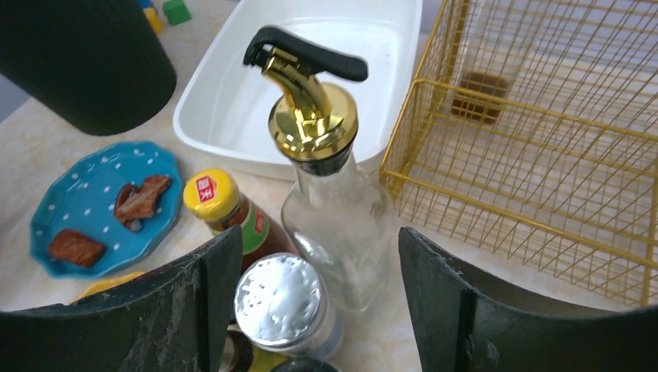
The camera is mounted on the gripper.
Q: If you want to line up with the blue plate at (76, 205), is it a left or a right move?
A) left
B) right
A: A
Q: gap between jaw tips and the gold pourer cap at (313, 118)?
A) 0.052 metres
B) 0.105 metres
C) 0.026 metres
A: A
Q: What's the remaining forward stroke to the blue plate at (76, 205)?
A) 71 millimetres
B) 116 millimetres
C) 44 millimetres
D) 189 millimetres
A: D
